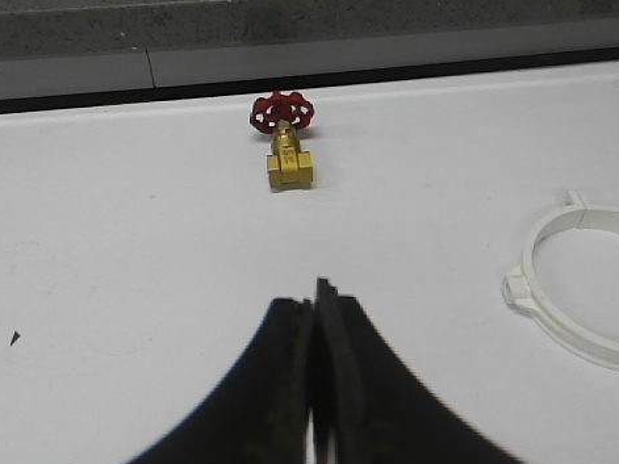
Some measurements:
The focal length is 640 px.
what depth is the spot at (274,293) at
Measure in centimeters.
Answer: The spot at (274,293) has a depth from the camera of 43.6 centimetres.
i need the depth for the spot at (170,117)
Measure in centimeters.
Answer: Looking through the camera, the spot at (170,117) is about 55.5 centimetres away.
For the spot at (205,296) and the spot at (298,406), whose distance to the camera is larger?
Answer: Of the spot at (205,296) and the spot at (298,406), the one sitting further away is the spot at (205,296).
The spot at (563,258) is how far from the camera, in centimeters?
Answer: The camera is separated from the spot at (563,258) by 45.2 centimetres.
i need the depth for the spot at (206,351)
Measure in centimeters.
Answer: Along the camera's viewing axis, the spot at (206,351) is 40.8 centimetres out.
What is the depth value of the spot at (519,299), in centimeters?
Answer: The spot at (519,299) appears at a camera distance of 41.9 centimetres.
